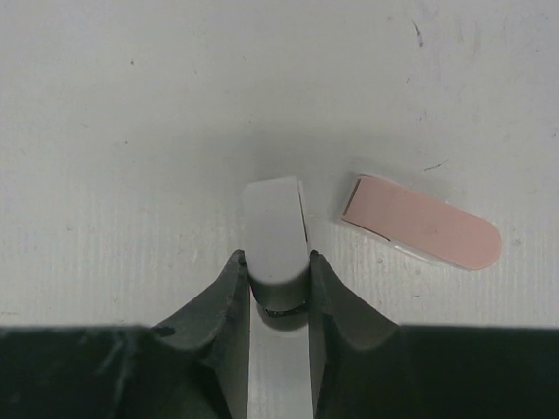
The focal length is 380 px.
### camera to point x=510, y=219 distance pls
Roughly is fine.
~0.19 m

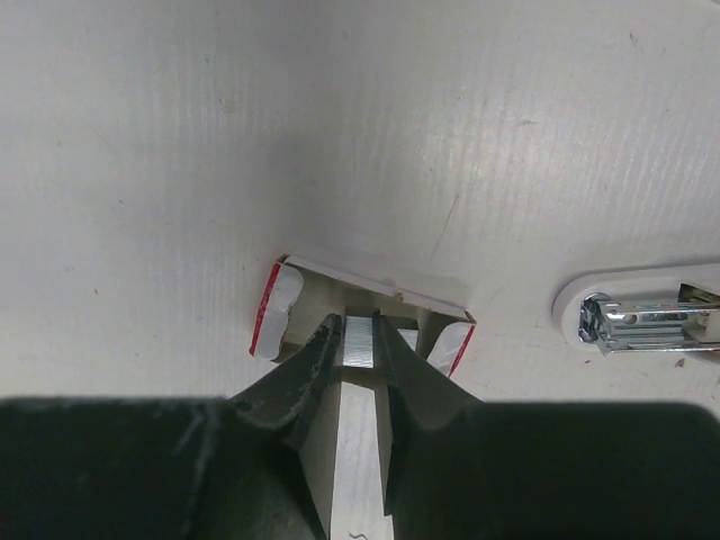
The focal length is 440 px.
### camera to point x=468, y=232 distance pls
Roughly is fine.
~0.15 m

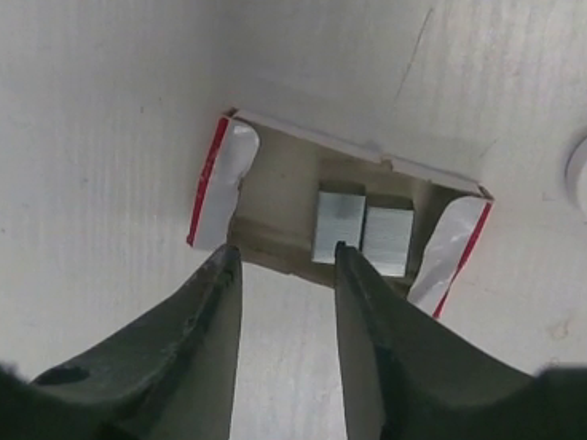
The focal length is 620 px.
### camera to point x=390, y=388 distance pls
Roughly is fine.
~0.07 m

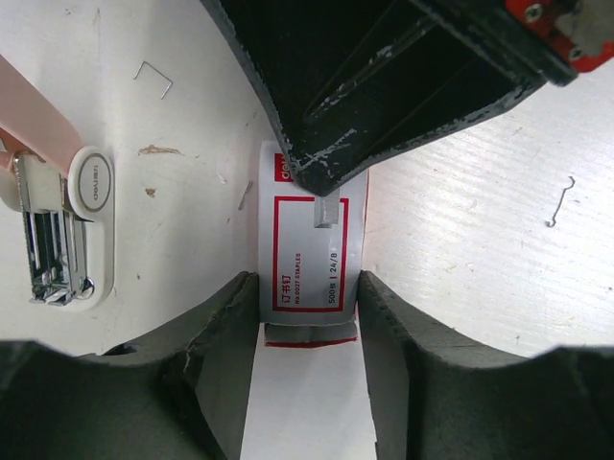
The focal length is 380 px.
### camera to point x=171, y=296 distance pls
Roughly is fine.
~0.15 m

